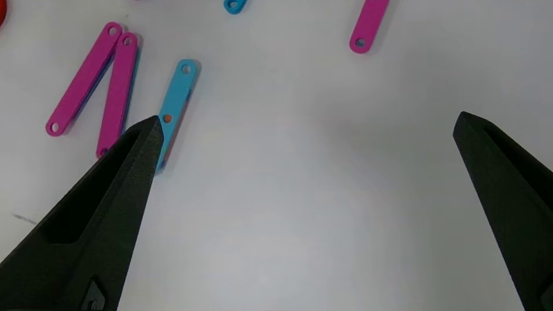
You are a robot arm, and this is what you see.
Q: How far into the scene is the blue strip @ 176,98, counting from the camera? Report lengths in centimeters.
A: 36.3 centimetres
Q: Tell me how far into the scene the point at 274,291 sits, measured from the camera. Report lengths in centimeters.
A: 34.5 centimetres
